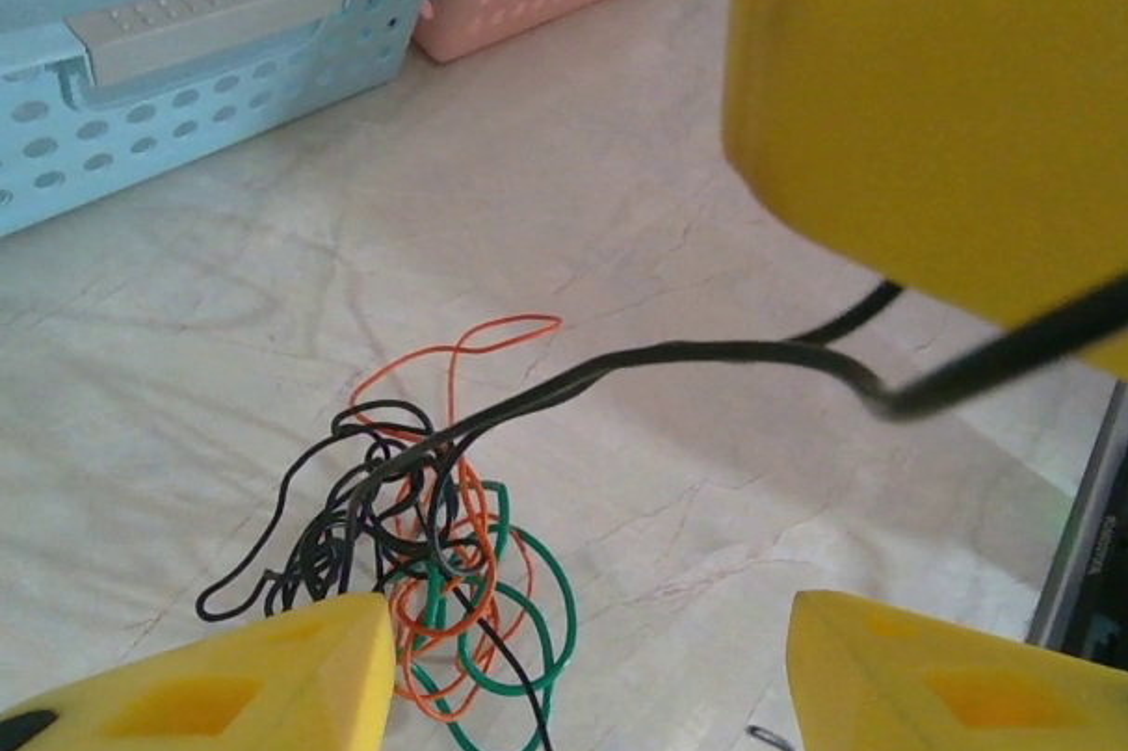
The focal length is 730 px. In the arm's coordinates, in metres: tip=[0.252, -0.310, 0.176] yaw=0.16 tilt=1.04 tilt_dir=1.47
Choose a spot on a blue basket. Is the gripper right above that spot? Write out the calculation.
Blue basket: pixel (171, 32)
Going straight down, the gripper lands at: (590, 631)
Offset right in the picture: about -0.090 m
Offset up in the picture: about 0.153 m
Picture right, in the arm's axes = (cos(yaw), sin(yaw)) = (cos(0.16), sin(0.16)) = (0.987, 0.159)
Picture up, in the arm's axes = (-sin(yaw), cos(yaw)) = (-0.159, 0.987)
Move = offset right * picture right + offset up * picture up = -0.090 * (0.987, 0.159) + 0.153 * (-0.159, 0.987) = (-0.113, 0.137) m
Target = tip + move = (0.252, -0.310) + (-0.113, 0.137) = (0.139, -0.173) m
Length of the move = sqrt((-0.113)^2 + 0.137^2) = 0.178 m
Lined up (within 0.02 m)? 0.178 >= 0.02, so no
